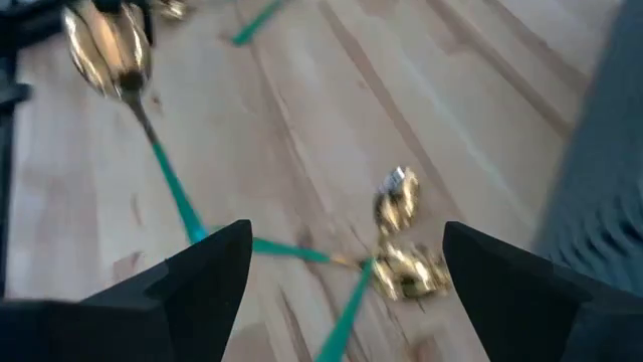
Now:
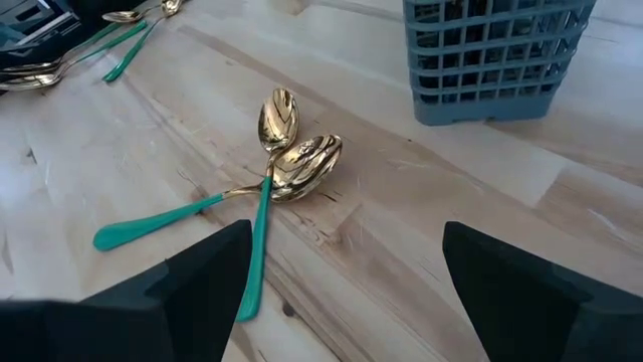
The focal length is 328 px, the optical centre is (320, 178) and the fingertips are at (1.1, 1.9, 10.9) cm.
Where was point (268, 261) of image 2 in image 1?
[352, 336]
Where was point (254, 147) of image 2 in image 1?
[366, 211]
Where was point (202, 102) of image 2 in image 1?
[326, 124]
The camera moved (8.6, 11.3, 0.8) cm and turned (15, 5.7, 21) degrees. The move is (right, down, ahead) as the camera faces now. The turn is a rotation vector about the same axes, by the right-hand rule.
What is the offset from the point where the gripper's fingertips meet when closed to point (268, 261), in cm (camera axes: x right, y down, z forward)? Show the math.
Same point in image 1: (352, 336)
Lens distortion: small
Corrected for the turn = (352, 336) rotated by (-15, -5.7, -21) degrees = (403, 433)
Parallax in y = 433 - 261 = 172 px
Pixels from centre = 433 - 178 = 255 px
Depth = (focal length * move down - pixels from centre * move ahead) / parallax = (328 * 11.3 - 255 * 0.8) / 172 = (3706.4 - 204) / 172 = 3502.4 / 172 = 20.4 cm
Right of the camera = (x - centre x) * depth / focal length = (268 - 320) * 20.4 / 328 = -3.2 cm
Down from the camera = (y - centre y) * depth / focal length = (261 - 178) * 20.4 / 328 = 5.2 cm
Offset = (right, down, depth) - fingertips = (-3.2, 5.2, 20.4) - (1.1, 1.9, 10.9) = (-4.3, 3.3, 9.5) cm
Would closing now pinch that exact spot? no
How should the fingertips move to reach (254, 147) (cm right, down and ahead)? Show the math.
Same point in image 1: (366, 211)
Lens distortion: small
Corrected for the turn = (366, 211) rotated by (-15, -5.7, -21) degrees = (361, 285)
Parallax in y = 285 - 147 = 138 px
Pixels from centre = 285 - 178 = 107 px
Depth = (focal length * move down - pixels from centre * move ahead) / parallax = (328 * 11.3 - 107 * 0.8) / 138 = (3706.4 - 85.6) / 138 = 3620.8 / 138 = 26.2 cm
Right of the camera = (x - centre x) * depth / focal length = (254 - 320) * 26.2 / 328 = -5.3 cm
Down from the camera = (y - centre y) * depth / focal length = (147 - 178) * 26.2 / 328 = -2.5 cm
Offset = (right, down, depth) - fingertips = (-5.3, -2.5, 26.2) - (1.1, 1.9, 10.9) = (-6.4, -4.4, 15.3) cm
Would closing now pinch that exact spot? no
